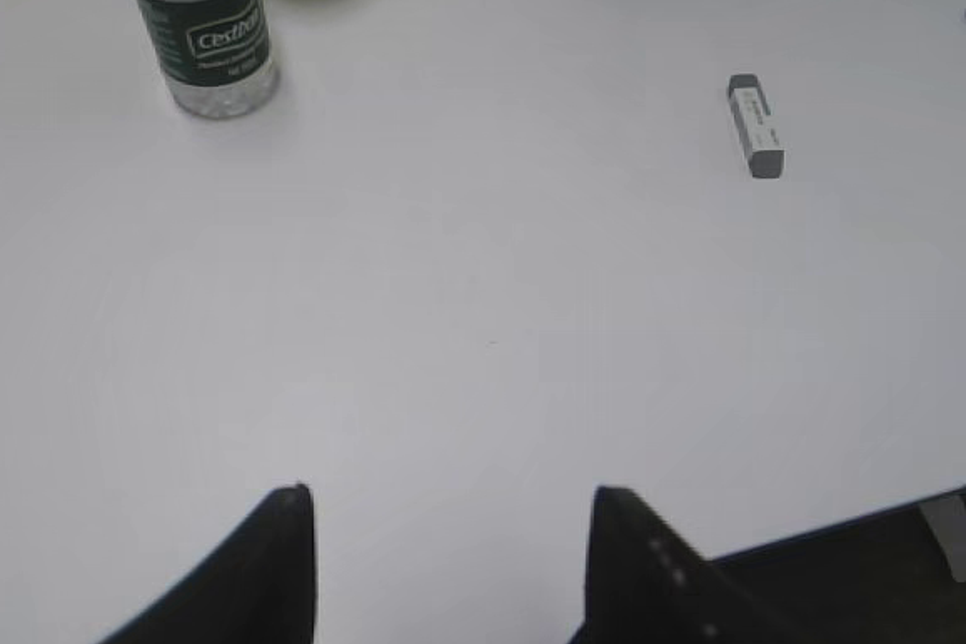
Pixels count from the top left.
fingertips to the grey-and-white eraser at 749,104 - 15.5 in.
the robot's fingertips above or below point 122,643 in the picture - Above.
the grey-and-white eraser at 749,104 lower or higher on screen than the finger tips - Higher.
